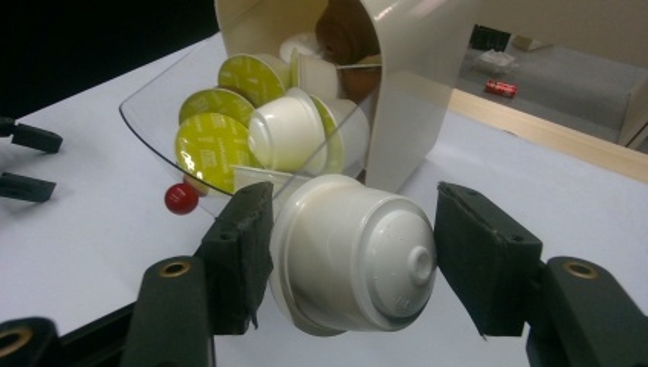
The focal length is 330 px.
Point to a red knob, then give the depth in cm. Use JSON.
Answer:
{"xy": [181, 199], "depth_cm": 17.4}

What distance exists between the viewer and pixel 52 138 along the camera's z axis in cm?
36.9

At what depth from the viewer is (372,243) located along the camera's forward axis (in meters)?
0.08

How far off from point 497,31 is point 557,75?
0.43 meters

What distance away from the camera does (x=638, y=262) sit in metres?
0.29

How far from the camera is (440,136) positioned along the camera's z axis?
40.4 centimetres

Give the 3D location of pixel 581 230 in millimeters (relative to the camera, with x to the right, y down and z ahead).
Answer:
(245, 45, 313)

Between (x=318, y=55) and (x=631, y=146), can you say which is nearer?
(x=318, y=55)

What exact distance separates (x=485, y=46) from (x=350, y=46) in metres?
2.29

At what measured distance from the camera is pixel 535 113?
1654 mm

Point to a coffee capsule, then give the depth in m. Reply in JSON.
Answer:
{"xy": [352, 256], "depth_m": 0.075}

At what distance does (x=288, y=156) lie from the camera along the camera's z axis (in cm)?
18.3

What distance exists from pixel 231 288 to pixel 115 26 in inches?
26.75

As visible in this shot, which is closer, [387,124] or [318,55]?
[387,124]

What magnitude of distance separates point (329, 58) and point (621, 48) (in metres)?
1.62

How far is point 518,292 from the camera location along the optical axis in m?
0.07

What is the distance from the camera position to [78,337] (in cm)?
5.7

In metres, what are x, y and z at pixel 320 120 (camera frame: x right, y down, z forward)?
(-0.002, -0.035, 0.187)

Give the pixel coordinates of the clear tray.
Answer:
(153, 130)
